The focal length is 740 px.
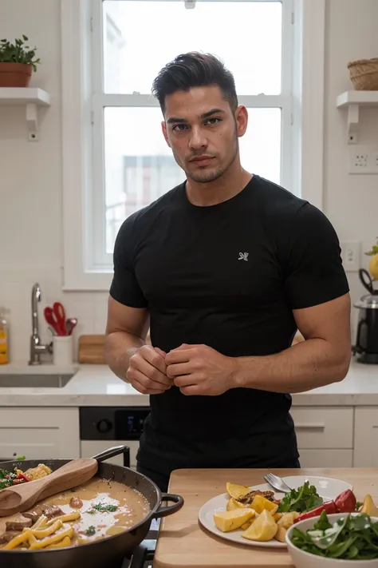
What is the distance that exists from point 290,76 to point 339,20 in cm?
30

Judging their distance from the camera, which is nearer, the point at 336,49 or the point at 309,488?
the point at 309,488

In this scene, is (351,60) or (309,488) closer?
(309,488)

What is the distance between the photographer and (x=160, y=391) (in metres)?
1.52

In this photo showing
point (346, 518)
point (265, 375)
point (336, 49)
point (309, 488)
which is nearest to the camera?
point (346, 518)

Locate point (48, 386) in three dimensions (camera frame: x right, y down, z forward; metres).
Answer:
(-0.56, 0.41, 2.94)

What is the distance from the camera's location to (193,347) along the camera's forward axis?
1.46 metres

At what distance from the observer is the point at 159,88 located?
5.55ft

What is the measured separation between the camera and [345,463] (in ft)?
8.09

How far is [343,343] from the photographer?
1595 mm

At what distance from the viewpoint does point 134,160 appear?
3.18 m

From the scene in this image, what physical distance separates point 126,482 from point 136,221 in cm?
70

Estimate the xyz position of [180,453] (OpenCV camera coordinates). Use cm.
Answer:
(-2, 38, 168)

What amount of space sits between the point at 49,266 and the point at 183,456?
5.15ft

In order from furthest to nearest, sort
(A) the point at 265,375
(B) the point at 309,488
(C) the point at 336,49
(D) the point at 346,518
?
1. (C) the point at 336,49
2. (A) the point at 265,375
3. (B) the point at 309,488
4. (D) the point at 346,518

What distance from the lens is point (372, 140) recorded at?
9.87ft

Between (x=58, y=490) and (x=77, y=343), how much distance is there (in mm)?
1714

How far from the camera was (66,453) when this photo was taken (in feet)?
8.07

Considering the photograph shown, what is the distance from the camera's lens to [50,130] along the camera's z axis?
3.00 meters

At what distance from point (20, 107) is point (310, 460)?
5.81ft

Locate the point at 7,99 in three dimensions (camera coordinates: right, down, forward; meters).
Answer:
(-0.69, -0.70, 2.80)

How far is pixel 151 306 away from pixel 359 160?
5.11 feet

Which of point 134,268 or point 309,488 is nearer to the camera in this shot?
point 309,488
